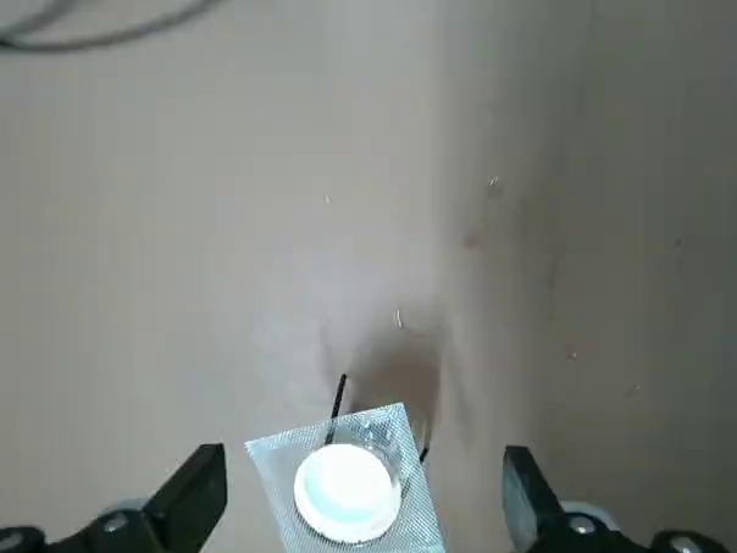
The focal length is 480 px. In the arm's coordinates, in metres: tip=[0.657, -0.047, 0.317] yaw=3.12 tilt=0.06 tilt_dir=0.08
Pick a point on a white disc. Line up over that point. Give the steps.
White disc: pixel (348, 497)
Where the gripper would land: (410, 308)
Error right in the picture ~ -0.040 m
Error up in the picture ~ -0.123 m
Picture right, in the arm's axes = (cos(yaw), sin(yaw)) = (cos(3.12), sin(3.12)) = (-1.000, 0.022)
Picture up, in the arm's axes = (-sin(yaw), cos(yaw)) = (-0.022, -1.000)
Move = error right * picture right + error up * picture up = -0.040 * (-1.000, 0.022) + (-0.123) * (-0.022, -1.000) = (0.043, 0.122) m
Target = tip + move = (0.657, -0.047) + (0.043, 0.122) = (0.700, 0.075) m
Distance to move = sqrt(0.043**2 + 0.122**2) = 0.129 m
Lined up before the move (within 0.02 m)? 0.129 >= 0.02, so no
